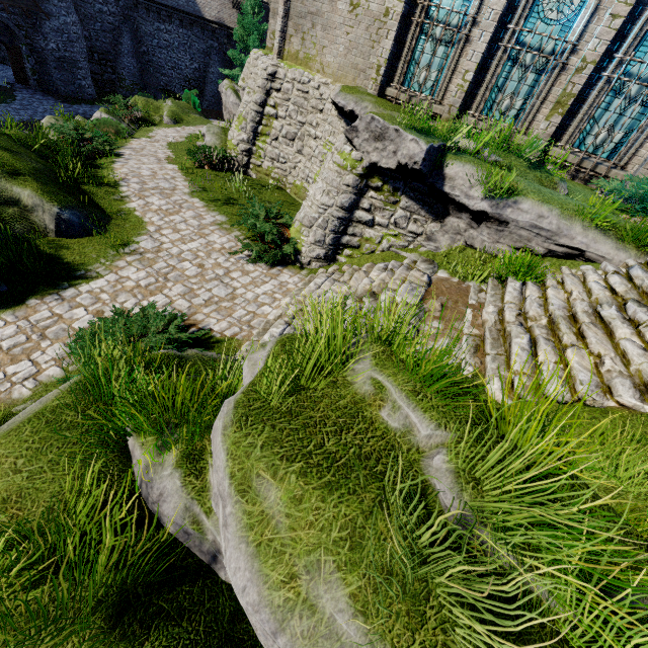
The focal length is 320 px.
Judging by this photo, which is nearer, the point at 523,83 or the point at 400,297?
the point at 400,297

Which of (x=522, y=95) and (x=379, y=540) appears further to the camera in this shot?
(x=522, y=95)

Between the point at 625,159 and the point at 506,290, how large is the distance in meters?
7.01

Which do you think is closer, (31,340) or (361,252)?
(31,340)

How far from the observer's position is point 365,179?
875 centimetres

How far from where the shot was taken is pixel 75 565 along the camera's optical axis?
97.7 inches

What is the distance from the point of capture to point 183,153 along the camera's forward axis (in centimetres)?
1642

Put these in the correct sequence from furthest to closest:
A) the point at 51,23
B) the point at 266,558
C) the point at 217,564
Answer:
the point at 51,23 → the point at 217,564 → the point at 266,558

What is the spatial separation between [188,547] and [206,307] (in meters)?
5.70

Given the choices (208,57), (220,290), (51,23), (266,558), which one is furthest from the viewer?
(208,57)

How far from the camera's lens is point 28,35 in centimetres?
2508

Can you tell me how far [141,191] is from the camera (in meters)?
10.9

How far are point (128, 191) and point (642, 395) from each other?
530 inches

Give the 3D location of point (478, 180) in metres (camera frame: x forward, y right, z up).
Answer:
(7.80, 3.72, 3.45)

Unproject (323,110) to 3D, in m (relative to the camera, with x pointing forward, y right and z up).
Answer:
(12.84, -0.02, 8.45)

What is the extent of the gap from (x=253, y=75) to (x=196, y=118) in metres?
12.5

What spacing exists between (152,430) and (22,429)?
4.10ft

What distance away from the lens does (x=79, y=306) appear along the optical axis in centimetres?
703

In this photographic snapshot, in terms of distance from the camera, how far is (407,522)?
2.03 m

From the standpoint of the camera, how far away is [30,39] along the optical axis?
82.9ft

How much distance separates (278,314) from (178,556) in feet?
17.5

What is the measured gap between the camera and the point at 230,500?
83.8 inches

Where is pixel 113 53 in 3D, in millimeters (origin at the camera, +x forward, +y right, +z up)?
(31188, -20223, 26071)
